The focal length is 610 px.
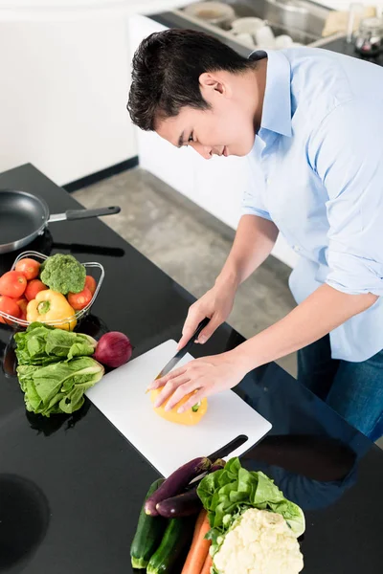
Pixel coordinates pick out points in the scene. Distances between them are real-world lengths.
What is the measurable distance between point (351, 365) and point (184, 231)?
1952mm

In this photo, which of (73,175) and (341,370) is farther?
(73,175)

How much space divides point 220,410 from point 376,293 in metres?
0.42

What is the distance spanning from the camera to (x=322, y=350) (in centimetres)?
174

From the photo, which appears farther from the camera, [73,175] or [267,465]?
[73,175]

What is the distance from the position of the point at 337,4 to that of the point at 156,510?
2.82 metres

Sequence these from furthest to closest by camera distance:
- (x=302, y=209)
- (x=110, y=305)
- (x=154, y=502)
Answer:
(x=110, y=305) > (x=302, y=209) > (x=154, y=502)

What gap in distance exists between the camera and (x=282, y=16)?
316cm

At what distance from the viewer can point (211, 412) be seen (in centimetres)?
134

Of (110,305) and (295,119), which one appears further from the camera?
(110,305)

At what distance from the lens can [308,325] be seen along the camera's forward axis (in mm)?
1273

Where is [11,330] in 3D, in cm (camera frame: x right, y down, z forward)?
(-45, 11, 154)

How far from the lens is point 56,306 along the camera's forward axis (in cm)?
147

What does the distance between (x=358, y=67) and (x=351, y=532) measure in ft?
2.90

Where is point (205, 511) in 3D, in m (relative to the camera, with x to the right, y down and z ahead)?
(0.02, 0.40, 1.09)

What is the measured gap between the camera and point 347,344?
1583mm

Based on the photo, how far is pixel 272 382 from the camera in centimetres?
139

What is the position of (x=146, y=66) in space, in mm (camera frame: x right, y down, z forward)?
(-85, -421, 1167)

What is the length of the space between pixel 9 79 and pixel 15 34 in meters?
0.23

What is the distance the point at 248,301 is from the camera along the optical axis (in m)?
3.04

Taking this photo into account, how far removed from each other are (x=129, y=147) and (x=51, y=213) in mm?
2086

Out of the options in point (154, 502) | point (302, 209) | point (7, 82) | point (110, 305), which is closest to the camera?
point (154, 502)

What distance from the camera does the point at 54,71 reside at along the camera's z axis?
3287mm
